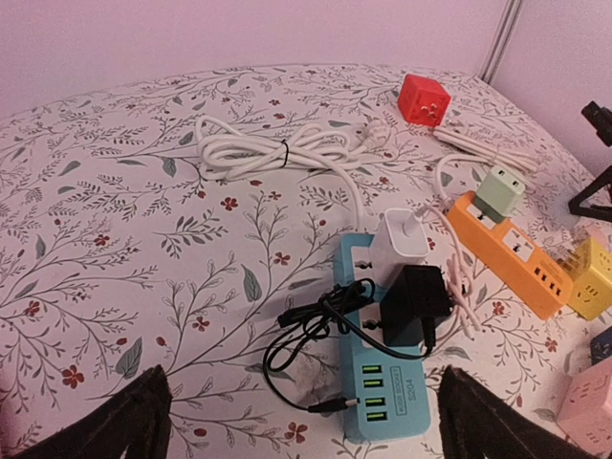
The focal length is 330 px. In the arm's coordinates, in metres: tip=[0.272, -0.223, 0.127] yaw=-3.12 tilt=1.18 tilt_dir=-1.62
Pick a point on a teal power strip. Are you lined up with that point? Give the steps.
Teal power strip: at (387, 384)
Where the gripper would land if lowered straight down: (276, 429)
Offset right in the image ≈ 0.067 m
Offset up in the image ≈ 0.024 m
Image right, in the arm's axes = (cos(yaw), sin(yaw)) = (cos(-3.12), sin(-3.12)) = (-1.000, -0.022)
Image up, in the arm's axes = (-sin(yaw), cos(yaw)) = (0.022, -1.000)
Move = offset right * image right + offset up * image up = 0.067 * (-1.000, -0.022) + 0.024 * (0.022, -1.000) = (-0.066, -0.025) m
Target = tip + move = (0.272, -0.223) + (-0.066, -0.025) = (0.206, -0.248) m
Length of the move = sqrt((-0.066)^2 + (-0.025)^2) = 0.071 m
Lined up (within 0.02 m)? 0.071 >= 0.02, so no
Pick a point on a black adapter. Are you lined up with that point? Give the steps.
Black adapter: at (415, 305)
Where the gripper would land if lowered straight down: (276, 429)
Offset right in the image ≈ 0.068 m
Offset up in the image ≈ 0.056 m
Image right, in the arm's axes = (cos(yaw), sin(yaw)) = (cos(-3.12), sin(-3.12)) = (-1.000, -0.022)
Image up, in the arm's axes = (-sin(yaw), cos(yaw)) = (0.022, -1.000)
Move = offset right * image right + offset up * image up = 0.068 * (-1.000, -0.022) + 0.056 * (0.022, -1.000) = (-0.067, -0.057) m
Target = tip + move = (0.272, -0.223) + (-0.067, -0.057) = (0.205, -0.280) m
Length of the move = sqrt((-0.067)^2 + (-0.057)^2) = 0.088 m
Lined up (within 0.02 m)? 0.088 >= 0.02, so no
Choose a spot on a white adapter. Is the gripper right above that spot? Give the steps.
White adapter: at (398, 244)
Where the gripper would land if lowered straight down: (276, 429)
Offset right in the image ≈ 0.069 m
Offset up in the image ≈ 0.104 m
Image right, in the arm's axes = (cos(yaw), sin(yaw)) = (cos(-3.12), sin(-3.12)) = (-1.000, -0.022)
Image up, in the arm's axes = (-sin(yaw), cos(yaw)) = (0.022, -1.000)
Move = offset right * image right + offset up * image up = 0.069 * (-1.000, -0.022) + 0.104 * (0.022, -1.000) = (-0.067, -0.106) m
Target = tip + move = (0.272, -0.223) + (-0.067, -0.106) = (0.205, -0.329) m
Length of the move = sqrt((-0.067)^2 + (-0.106)^2) = 0.125 m
Lined up (within 0.02 m)? 0.125 >= 0.02, so no
